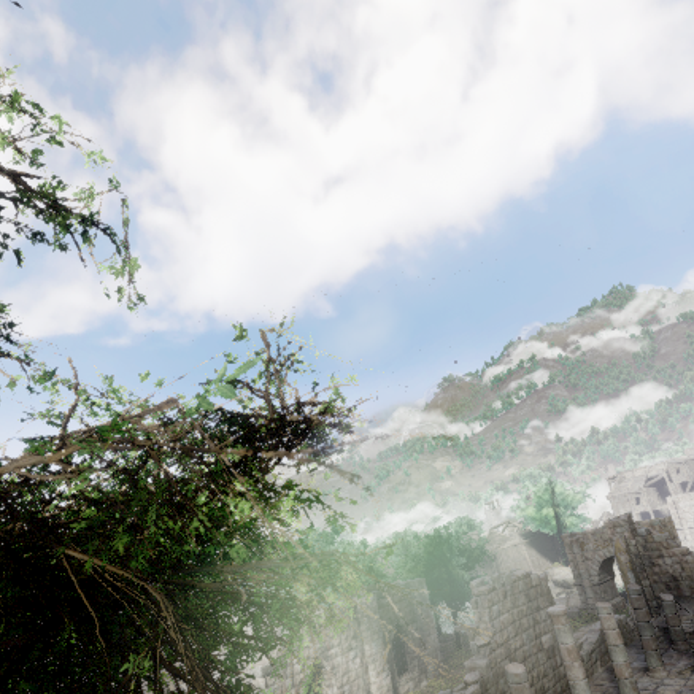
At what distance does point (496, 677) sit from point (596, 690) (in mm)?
6032

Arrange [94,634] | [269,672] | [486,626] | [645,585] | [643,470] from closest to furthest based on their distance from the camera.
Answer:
[94,634] < [486,626] < [269,672] < [645,585] < [643,470]

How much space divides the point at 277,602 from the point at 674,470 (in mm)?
84215

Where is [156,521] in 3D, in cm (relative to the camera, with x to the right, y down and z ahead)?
(-80, 75, 212)

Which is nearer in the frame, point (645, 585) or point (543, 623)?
point (543, 623)

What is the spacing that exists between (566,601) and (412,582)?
89.5 ft

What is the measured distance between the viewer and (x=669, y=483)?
6801 cm

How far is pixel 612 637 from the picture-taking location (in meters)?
16.5

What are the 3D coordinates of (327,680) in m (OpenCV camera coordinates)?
(-0.93, 17.16, 24.70)

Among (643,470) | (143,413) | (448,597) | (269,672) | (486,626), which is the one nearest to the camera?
(143,413)

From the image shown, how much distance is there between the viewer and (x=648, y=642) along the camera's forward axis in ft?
61.1

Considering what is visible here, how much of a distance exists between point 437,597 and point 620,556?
15110 mm

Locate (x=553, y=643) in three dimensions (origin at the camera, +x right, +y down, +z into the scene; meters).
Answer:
(7.87, 11.35, 18.15)

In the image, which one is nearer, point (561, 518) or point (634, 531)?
point (634, 531)

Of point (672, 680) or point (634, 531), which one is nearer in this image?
point (672, 680)

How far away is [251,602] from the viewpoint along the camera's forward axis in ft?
7.11

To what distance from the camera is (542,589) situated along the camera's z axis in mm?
19214

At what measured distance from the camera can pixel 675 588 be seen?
2550cm

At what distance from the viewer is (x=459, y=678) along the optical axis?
28.4 meters

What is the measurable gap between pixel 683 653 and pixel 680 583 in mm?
6104

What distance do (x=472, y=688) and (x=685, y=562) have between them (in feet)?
59.2

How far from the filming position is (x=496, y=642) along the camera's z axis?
633 inches

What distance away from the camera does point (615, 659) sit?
16.3 m
